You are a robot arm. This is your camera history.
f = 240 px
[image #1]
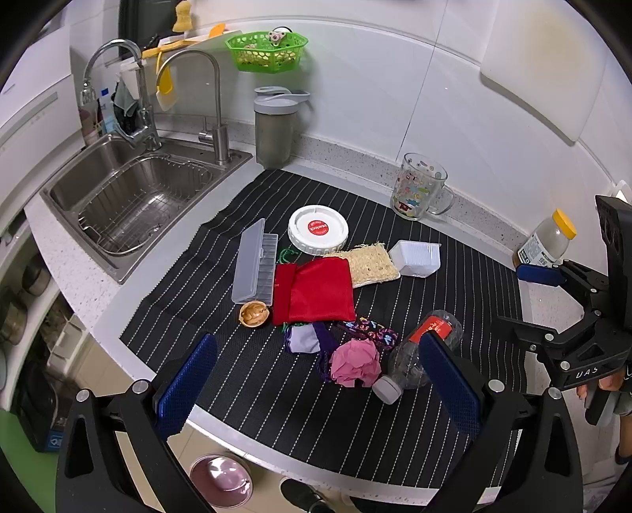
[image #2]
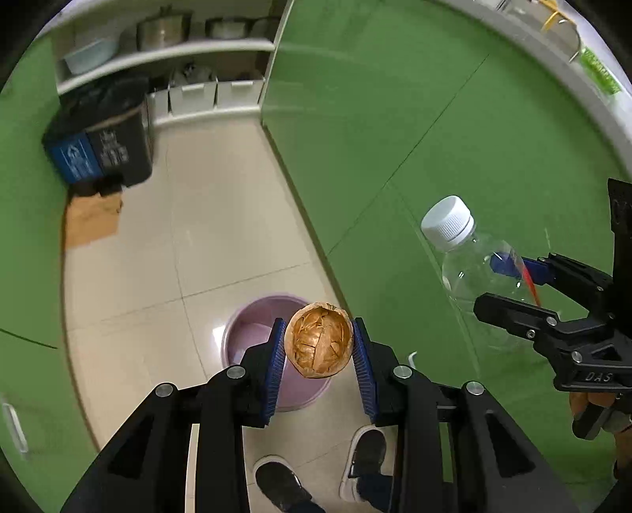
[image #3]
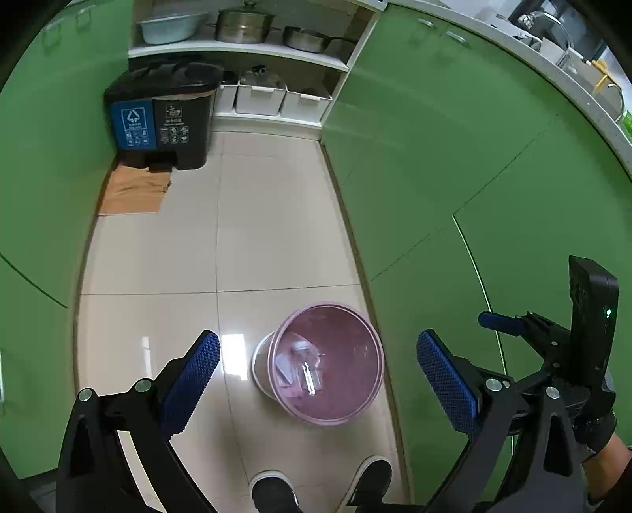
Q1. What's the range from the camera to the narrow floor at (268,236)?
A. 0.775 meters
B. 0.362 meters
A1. A

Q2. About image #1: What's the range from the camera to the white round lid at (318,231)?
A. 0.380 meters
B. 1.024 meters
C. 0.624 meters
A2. A

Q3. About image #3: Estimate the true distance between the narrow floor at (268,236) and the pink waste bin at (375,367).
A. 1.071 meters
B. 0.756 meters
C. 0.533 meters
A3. C

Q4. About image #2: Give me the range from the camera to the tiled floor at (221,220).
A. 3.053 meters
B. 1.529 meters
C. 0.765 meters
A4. C

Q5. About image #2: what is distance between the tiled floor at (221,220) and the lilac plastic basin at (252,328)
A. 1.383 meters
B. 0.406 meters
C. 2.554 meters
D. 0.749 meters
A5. B

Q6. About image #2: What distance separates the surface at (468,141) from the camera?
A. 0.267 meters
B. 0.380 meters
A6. A

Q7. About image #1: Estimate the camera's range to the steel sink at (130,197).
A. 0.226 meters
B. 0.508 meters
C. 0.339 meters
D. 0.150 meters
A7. B

